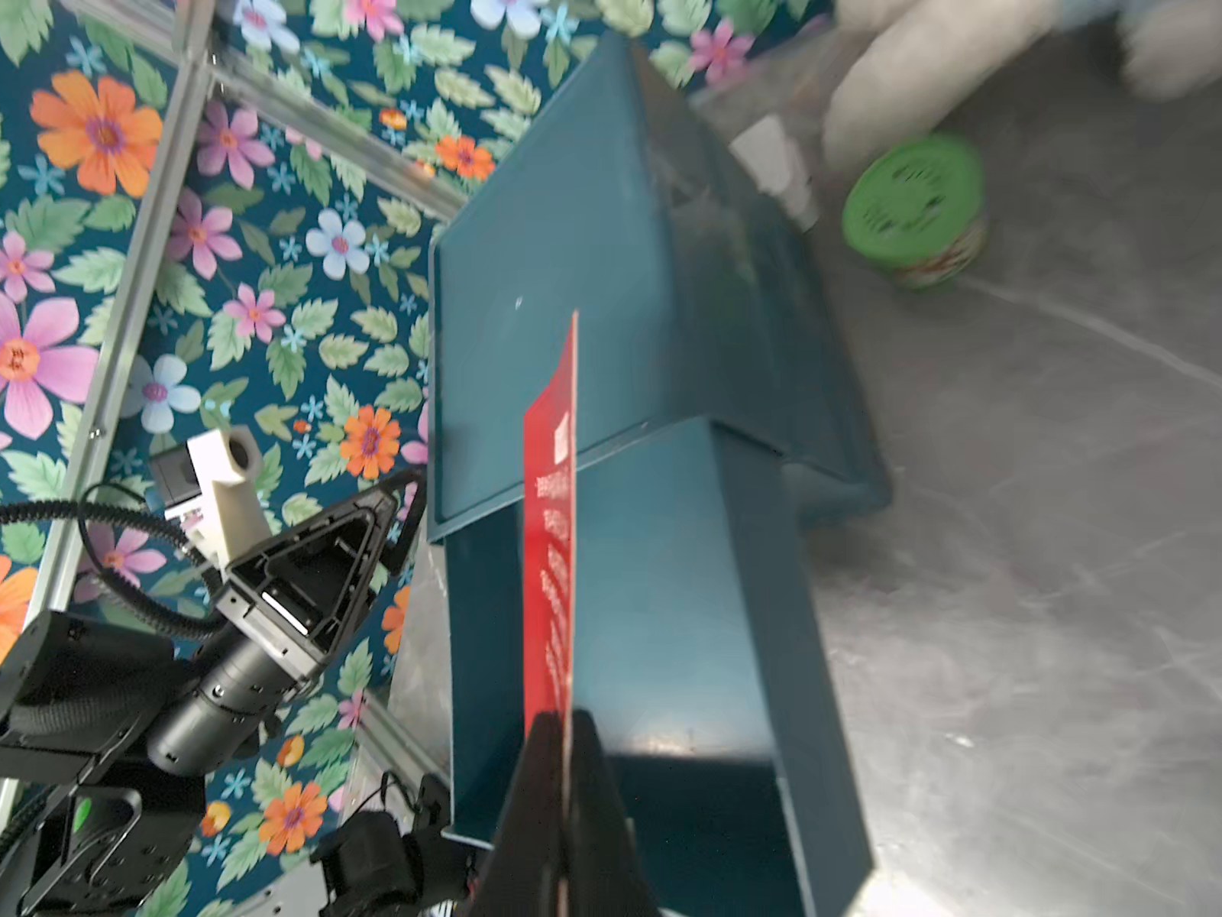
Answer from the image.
Query: Would you say the green-lidded tub is wider than 0.04 m?
A) No B) Yes
Result: B
Query: I want to know how far the green-lidded tub is from the camera.
A) 0.294 m B) 0.167 m
Result: A
